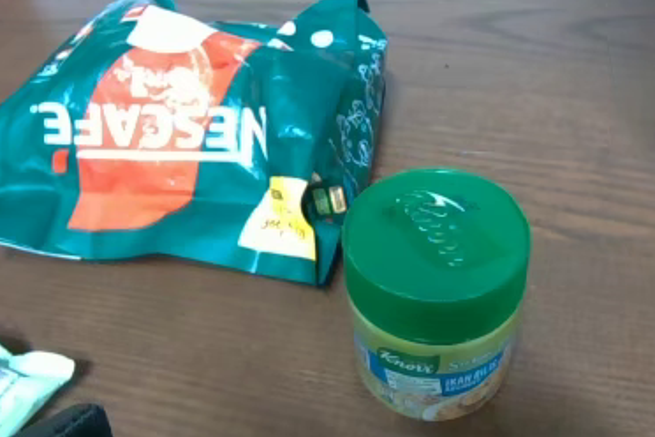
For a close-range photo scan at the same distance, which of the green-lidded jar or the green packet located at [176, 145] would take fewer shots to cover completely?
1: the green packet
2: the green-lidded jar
2
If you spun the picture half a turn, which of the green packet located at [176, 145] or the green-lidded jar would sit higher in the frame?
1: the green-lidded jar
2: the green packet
1
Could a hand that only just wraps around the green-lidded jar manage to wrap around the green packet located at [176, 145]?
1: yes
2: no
2
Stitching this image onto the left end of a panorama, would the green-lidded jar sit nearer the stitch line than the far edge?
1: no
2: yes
2
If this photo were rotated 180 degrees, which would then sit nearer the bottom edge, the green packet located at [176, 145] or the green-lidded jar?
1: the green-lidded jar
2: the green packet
2
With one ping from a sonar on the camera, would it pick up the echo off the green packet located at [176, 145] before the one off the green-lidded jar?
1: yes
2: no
2
